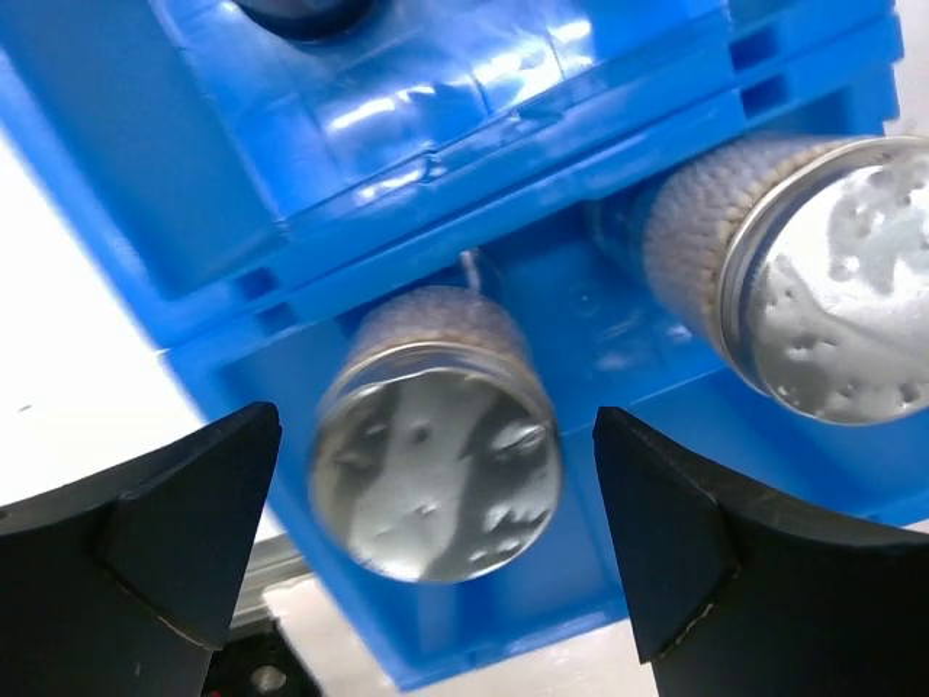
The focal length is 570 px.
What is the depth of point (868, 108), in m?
0.185
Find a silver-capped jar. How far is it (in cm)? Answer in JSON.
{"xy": [434, 487], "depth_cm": 12.4}
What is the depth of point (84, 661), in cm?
7.6
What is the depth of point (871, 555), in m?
0.050
